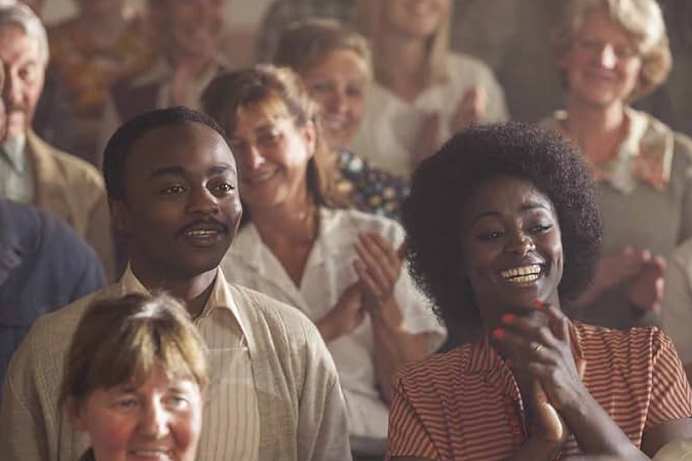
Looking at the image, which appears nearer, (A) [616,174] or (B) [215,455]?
(B) [215,455]

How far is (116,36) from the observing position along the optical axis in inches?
293

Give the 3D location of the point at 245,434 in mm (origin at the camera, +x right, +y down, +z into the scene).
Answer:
(-164, 335, 4305)

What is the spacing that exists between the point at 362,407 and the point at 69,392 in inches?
69.5

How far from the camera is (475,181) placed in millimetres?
4438

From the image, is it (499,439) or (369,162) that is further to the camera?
(369,162)

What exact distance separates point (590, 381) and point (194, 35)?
323cm

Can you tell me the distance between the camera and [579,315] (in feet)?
20.6

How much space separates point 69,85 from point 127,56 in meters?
0.20

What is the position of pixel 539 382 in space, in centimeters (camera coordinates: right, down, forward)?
(29, 23, 398)

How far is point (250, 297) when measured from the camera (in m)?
4.45

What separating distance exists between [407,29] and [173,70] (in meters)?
0.67

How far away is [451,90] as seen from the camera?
7.05 m

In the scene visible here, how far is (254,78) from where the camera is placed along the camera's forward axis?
554 centimetres

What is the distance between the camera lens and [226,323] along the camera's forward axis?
4.36 meters

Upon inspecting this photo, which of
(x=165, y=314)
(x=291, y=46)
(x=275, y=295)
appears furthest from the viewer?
(x=291, y=46)

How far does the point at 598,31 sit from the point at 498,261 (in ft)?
7.80

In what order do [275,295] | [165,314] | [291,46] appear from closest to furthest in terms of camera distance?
[165,314], [275,295], [291,46]

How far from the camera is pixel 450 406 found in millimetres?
4214

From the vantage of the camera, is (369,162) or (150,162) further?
(369,162)

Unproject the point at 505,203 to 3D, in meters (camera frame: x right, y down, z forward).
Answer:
(0.26, -0.04, 4.34)

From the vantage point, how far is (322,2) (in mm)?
7462

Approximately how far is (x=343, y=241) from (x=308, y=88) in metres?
0.68
